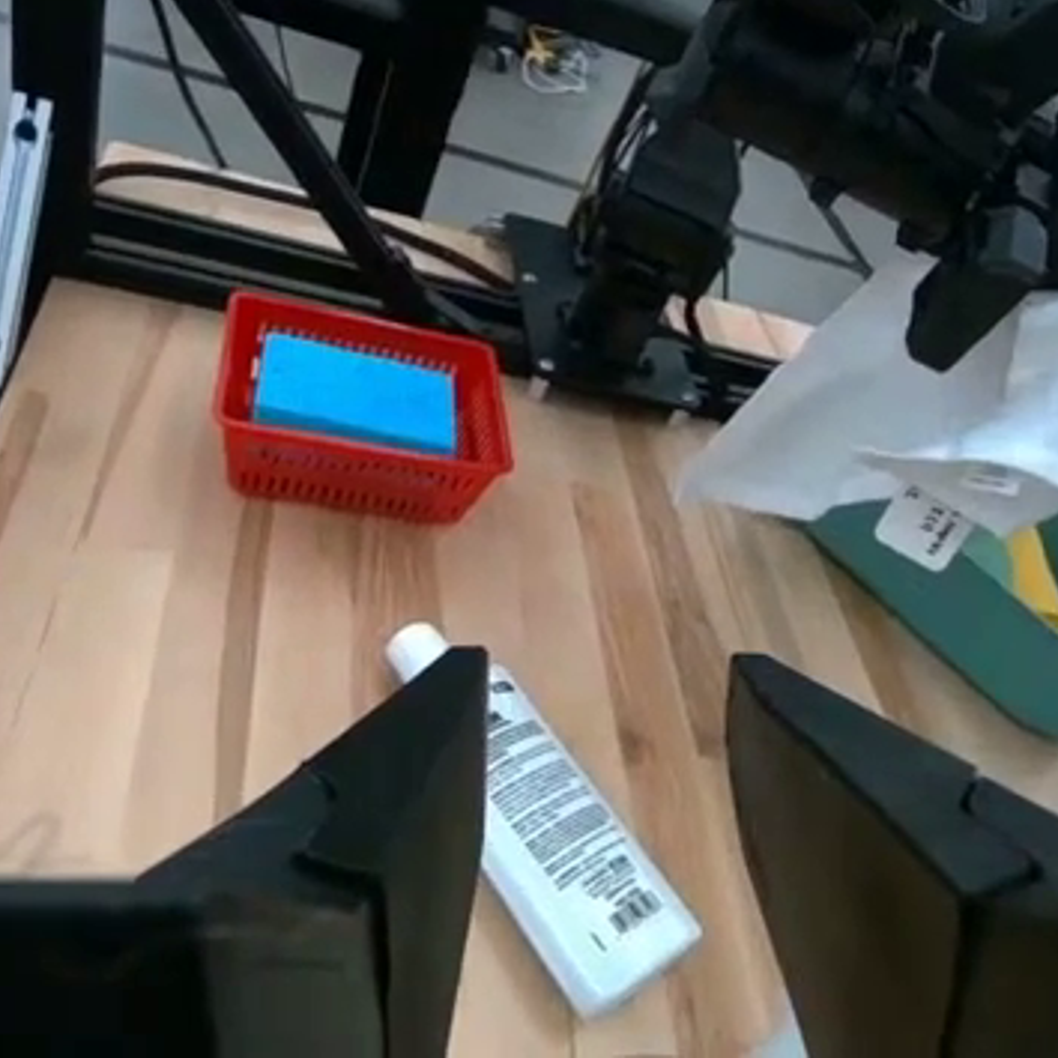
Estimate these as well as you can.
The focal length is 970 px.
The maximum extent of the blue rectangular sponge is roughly 10.4 centimeters.
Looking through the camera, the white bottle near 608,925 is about 37.3 centimeters away.
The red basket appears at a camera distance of 49.2 centimeters.
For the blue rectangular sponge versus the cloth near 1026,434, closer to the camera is the cloth.
